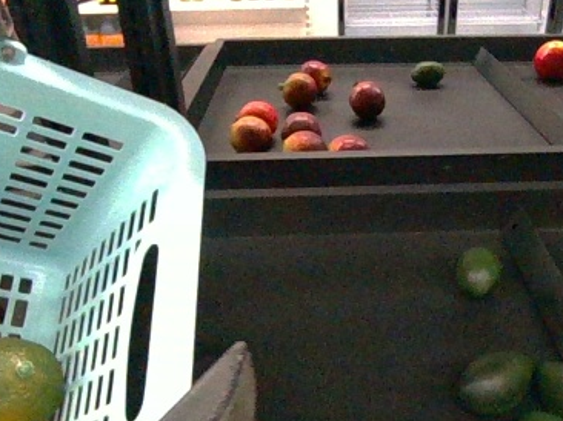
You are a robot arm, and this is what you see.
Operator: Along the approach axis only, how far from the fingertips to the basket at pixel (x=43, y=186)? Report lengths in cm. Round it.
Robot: Approx. 32 centimetres.
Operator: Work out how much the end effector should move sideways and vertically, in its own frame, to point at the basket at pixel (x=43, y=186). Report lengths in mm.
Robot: 229 millimetres left, 130 millimetres down.
